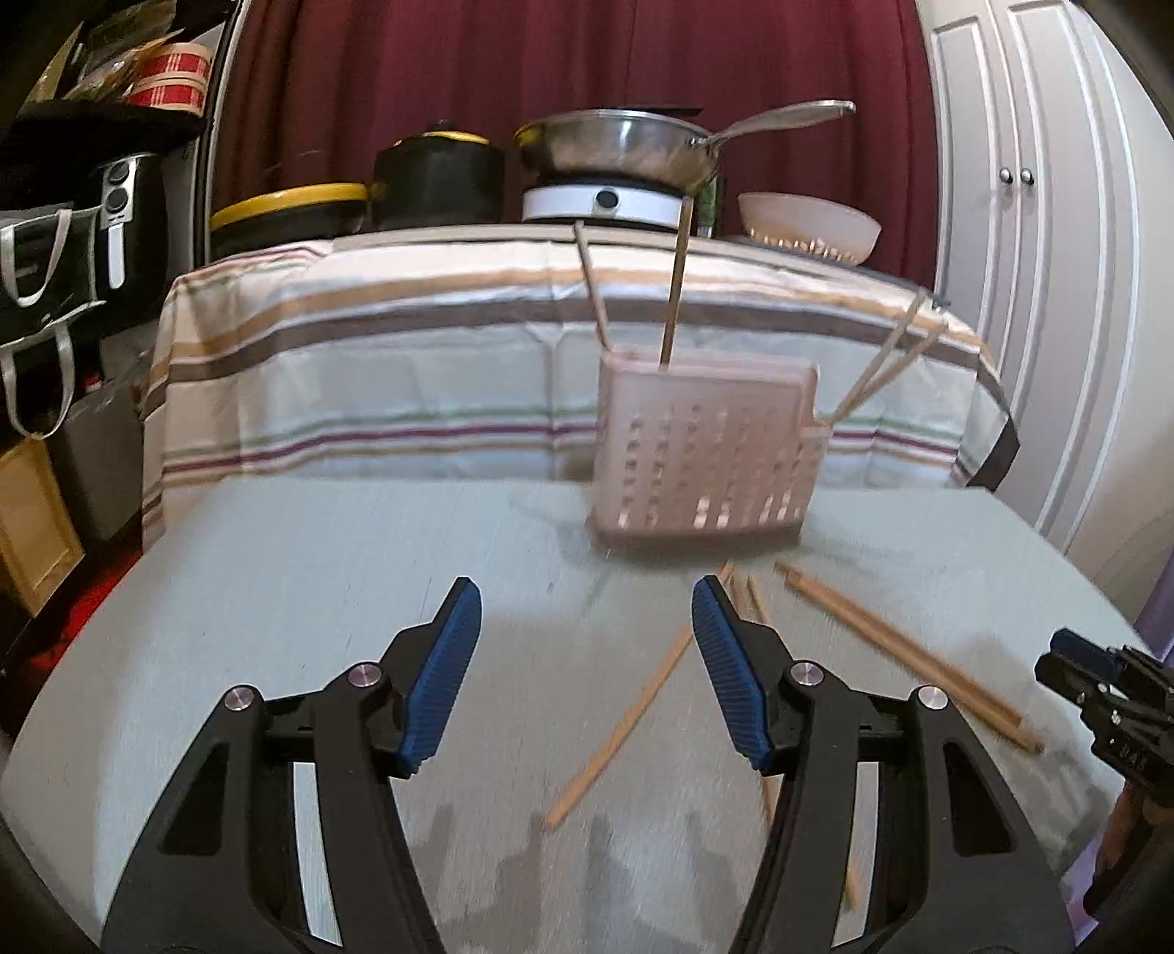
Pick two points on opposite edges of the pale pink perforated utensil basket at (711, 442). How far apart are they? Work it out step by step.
Real size ~ 14.0 cm
Opposite edges: (710, 533), (714, 352)
Size in the image = sqrt((714 - 710)**2 + (533 - 352)**2) = 181 px
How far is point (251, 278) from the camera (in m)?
0.440
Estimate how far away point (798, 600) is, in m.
0.295
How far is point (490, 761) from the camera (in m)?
0.182
